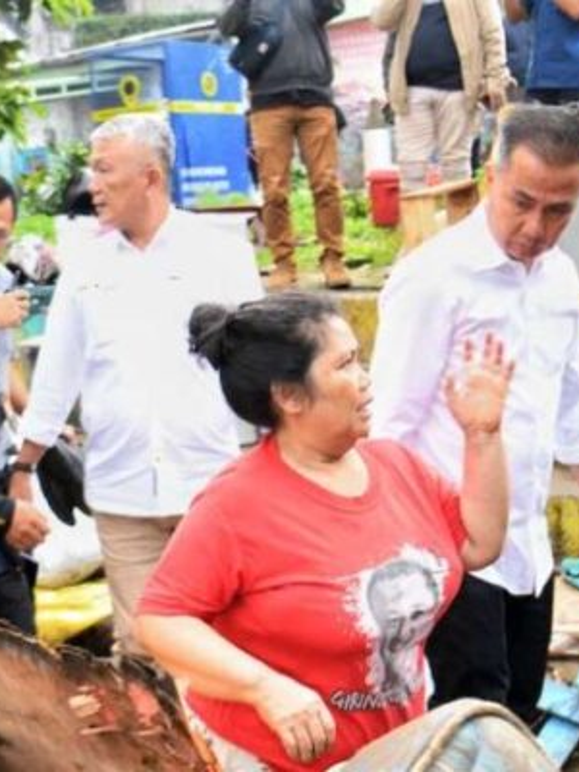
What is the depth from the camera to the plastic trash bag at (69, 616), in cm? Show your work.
Edges: (35, 612), (112, 612)
Physical size across the view ≈ 30.4 cm
Size in the image = 112 − 35 = 77 px
Focal length ≈ 1220 px
Distance from the camera = focal length × physical size ÷ size in the image = 1220 × 30.4 ÷ 77 = 481.7 cm
